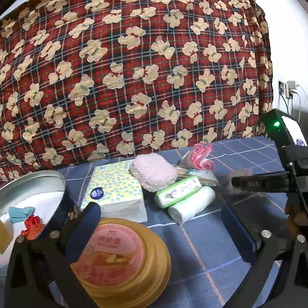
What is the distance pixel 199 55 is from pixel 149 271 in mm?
532

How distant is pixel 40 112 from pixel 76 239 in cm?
41.1

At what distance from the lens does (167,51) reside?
0.349m

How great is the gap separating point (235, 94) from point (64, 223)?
0.605 m

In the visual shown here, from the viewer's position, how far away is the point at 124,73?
1.135 ft

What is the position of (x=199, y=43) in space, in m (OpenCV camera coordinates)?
(0.142, -0.366, 0.355)

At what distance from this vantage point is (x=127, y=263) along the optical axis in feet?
0.318

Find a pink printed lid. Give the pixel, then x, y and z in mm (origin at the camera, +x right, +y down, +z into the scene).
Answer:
(117, 258), at (-34, 92, 102)

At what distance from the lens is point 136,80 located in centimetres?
36.4

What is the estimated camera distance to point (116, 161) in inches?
16.22

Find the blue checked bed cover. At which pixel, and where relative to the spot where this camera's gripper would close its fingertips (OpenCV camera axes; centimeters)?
[211, 239], offset (7.2, 7.2, 3.0)

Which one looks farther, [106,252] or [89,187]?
[89,187]

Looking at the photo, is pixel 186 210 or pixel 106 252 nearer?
pixel 106 252

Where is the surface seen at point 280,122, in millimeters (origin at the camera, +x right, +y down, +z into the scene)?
(143, -39, 116)

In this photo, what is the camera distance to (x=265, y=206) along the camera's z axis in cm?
19.0

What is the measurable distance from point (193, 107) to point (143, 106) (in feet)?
0.551

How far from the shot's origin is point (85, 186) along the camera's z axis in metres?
0.305

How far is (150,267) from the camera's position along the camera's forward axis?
0.307 feet
